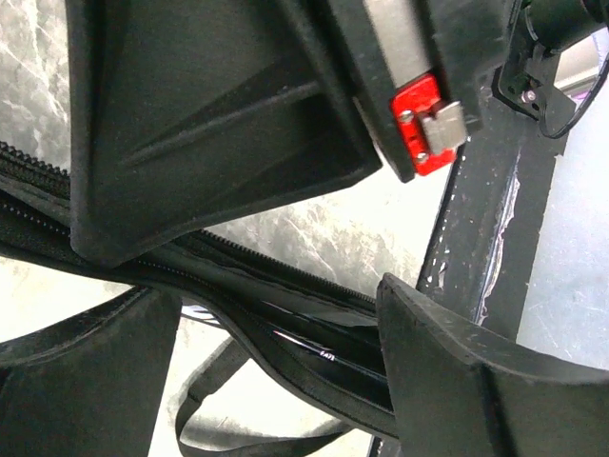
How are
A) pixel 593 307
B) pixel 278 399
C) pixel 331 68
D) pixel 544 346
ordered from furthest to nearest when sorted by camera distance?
pixel 593 307 > pixel 544 346 > pixel 278 399 > pixel 331 68

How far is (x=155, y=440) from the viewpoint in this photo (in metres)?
0.277

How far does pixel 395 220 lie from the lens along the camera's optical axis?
36.2 cm

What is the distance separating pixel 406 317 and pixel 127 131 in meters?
0.081

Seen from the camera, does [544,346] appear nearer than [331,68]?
No

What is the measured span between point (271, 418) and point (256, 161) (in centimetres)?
26.8

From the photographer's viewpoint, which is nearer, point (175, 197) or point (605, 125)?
point (175, 197)

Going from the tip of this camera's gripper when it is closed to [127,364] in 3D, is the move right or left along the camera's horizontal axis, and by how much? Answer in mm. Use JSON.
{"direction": "left", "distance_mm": 35}

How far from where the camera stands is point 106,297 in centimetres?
26.9

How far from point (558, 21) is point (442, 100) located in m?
0.434

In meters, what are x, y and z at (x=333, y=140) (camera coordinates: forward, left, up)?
(0.089, -0.006, 0.019)

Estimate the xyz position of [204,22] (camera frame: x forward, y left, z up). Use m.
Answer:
(0.073, 0.018, 0.037)

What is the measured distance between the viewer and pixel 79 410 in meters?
0.078

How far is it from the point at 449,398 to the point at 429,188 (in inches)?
12.54

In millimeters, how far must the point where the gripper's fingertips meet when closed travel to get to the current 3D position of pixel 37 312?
195

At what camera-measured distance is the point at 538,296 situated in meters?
0.417

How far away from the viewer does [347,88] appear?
73mm

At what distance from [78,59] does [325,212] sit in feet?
0.895

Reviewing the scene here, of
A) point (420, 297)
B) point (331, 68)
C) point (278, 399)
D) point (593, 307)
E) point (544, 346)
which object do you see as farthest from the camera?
point (593, 307)

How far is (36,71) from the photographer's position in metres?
0.263

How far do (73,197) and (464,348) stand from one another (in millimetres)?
91

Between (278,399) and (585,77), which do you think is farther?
(585,77)

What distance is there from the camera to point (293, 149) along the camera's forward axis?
93 mm

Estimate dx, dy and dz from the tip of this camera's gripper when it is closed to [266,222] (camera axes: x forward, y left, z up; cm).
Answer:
(16.8, 2.0, 2.3)

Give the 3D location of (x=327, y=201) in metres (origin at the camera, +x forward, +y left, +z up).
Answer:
(0.338, -0.019, 0.022)

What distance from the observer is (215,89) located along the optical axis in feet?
0.264

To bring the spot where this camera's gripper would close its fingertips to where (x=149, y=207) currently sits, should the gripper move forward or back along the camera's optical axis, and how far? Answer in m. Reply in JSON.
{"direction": "back", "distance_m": 0.051}
